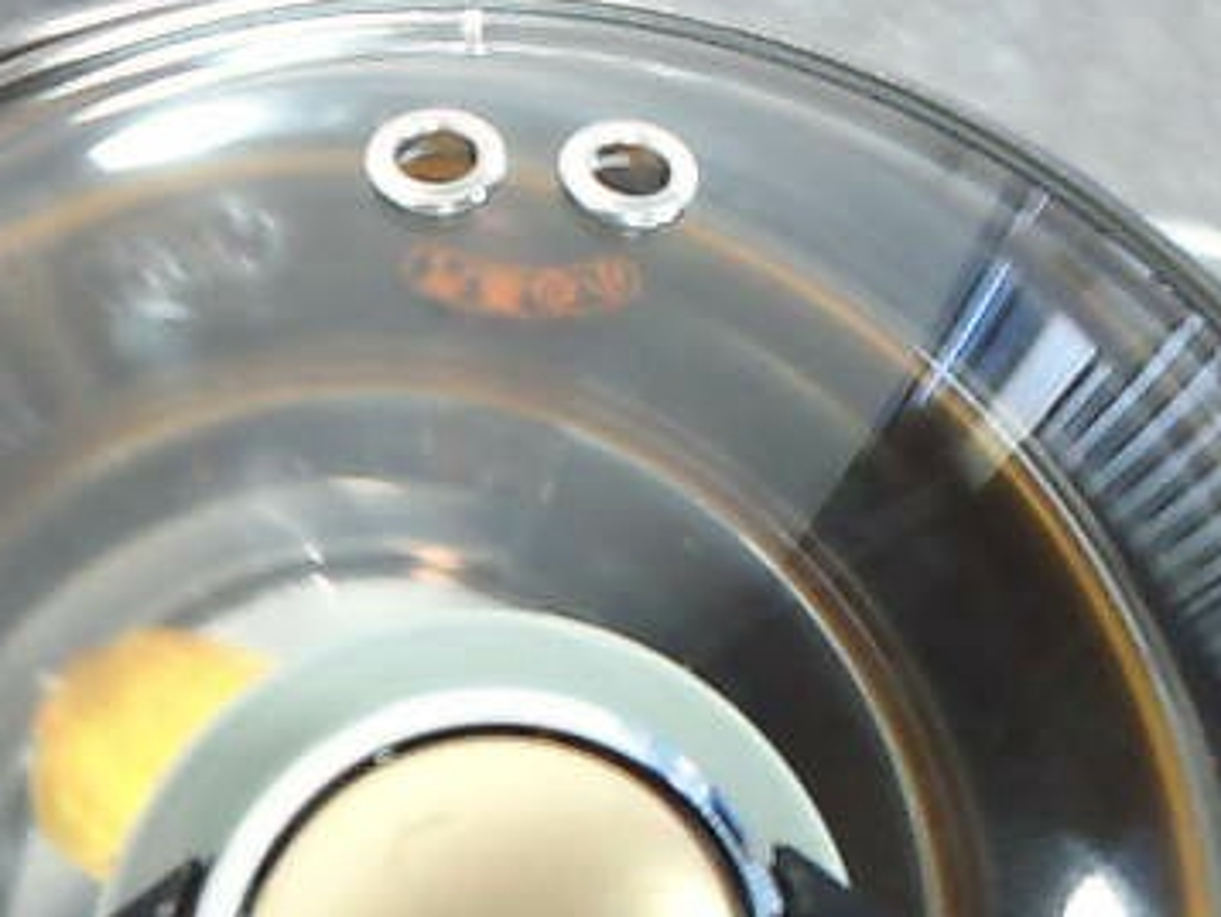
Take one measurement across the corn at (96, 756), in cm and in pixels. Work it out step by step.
True span ≈ 3.1 cm
Edge pixels: (41, 830), (192, 631)
Apparent span = √((192 − 41)² + (830 − 631)²) = 250 px
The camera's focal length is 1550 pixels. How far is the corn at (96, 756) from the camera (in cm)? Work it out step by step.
Depth = focal length × true span ÷ apparent span = 1550 × 3.1 ÷ 250 = 19.2 cm
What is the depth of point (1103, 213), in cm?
17.9
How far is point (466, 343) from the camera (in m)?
0.194
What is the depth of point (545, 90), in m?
0.186
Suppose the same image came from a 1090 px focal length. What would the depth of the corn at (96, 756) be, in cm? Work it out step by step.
Depth = focal length × true span ÷ apparent span = 1090 × 3.1 ÷ 250 = 13.5 cm
